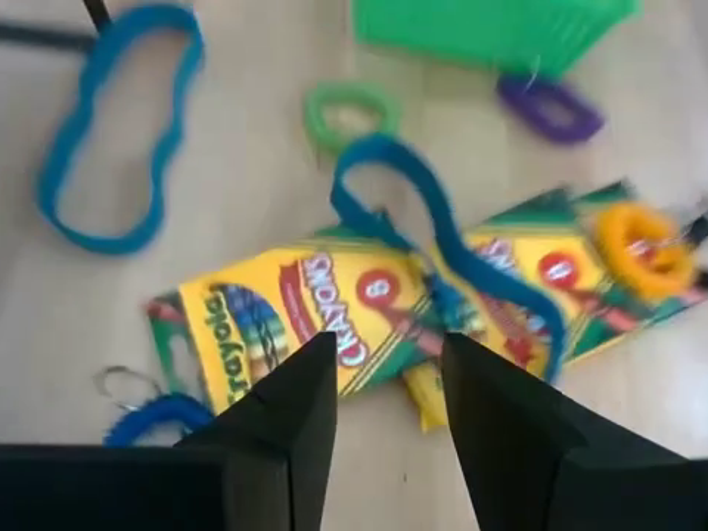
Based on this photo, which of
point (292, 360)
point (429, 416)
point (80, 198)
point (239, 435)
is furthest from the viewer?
point (80, 198)

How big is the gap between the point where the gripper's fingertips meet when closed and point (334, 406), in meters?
0.022

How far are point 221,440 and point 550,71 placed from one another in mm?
305

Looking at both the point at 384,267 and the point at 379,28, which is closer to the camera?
the point at 384,267

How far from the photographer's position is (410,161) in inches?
9.83

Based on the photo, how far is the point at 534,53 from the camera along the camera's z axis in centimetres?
28.2

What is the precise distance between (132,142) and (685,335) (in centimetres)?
29.4

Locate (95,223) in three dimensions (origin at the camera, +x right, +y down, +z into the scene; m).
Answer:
(-0.123, -0.020, 0.223)

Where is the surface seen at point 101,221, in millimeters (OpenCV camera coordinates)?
(-121, -21, 224)

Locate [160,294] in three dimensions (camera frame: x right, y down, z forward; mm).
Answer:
(-88, 13, 213)

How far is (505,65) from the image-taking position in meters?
0.294

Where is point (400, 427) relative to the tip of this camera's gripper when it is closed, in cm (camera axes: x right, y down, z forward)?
(1.2, 4.8, 9.1)

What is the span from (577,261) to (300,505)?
19.1cm

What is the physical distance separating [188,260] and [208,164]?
5.5 cm

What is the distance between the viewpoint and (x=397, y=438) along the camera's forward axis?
19.9 cm

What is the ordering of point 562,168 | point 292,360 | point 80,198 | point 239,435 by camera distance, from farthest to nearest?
point 562,168 > point 80,198 > point 292,360 > point 239,435

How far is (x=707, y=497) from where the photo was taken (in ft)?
0.126

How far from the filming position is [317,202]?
0.242 metres

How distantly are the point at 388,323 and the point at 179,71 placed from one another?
7.40 inches

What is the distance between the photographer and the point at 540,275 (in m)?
0.214

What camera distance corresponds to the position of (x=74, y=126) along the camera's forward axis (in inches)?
9.57

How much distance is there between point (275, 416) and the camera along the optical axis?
6.6cm

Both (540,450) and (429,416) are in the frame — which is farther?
(429,416)

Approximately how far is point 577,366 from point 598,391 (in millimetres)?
14

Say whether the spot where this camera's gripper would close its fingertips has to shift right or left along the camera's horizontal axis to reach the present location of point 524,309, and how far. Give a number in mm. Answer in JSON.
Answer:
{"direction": "right", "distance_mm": 66}

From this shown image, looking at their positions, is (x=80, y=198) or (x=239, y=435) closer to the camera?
(x=239, y=435)

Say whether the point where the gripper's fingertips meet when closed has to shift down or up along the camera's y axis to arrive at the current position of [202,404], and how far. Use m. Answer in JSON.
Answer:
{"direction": "down", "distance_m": 0.036}
